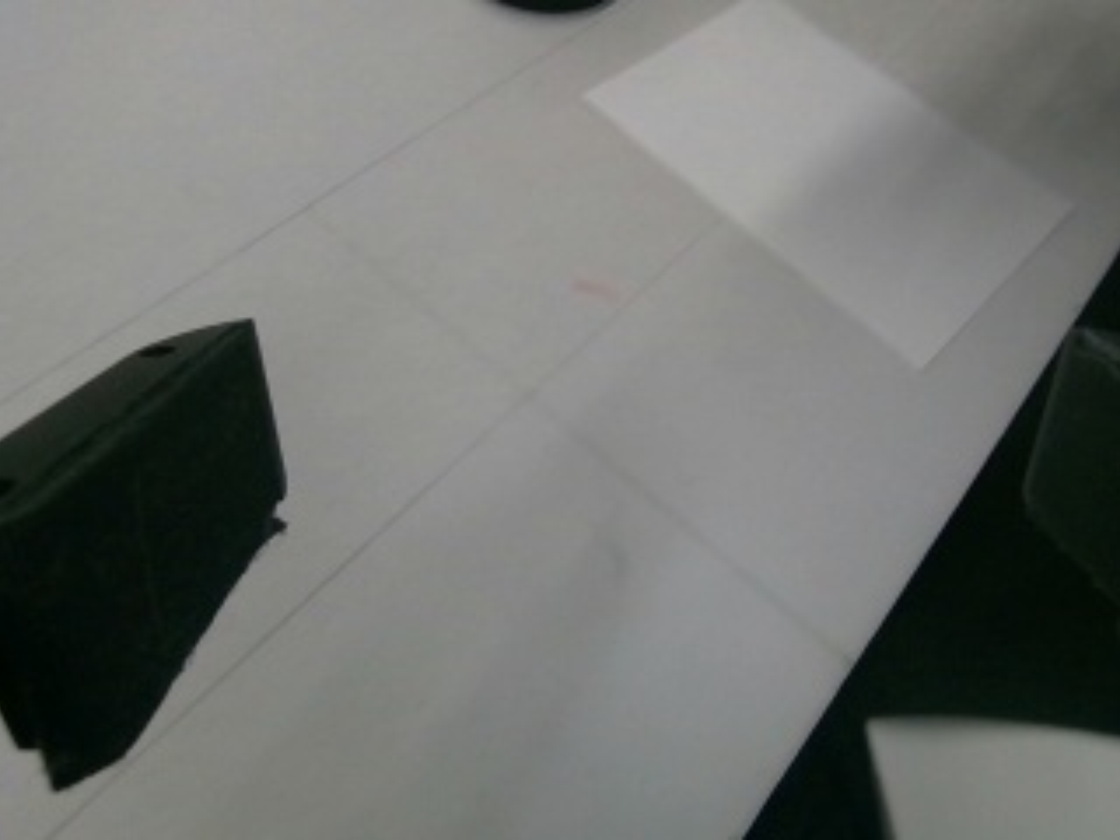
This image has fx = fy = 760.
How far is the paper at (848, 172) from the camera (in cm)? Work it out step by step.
True size ≈ 14.5 cm
Endpoints: (681, 41), (995, 287)
Size in the image = √((995 - 681)² + (287 - 41)²) = 399 px
Depth = focal length × true size / size in the image = 760 × 14.5 / 399 = 27.6 cm
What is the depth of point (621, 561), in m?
0.188
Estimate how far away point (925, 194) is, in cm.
26.4
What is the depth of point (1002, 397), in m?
0.228
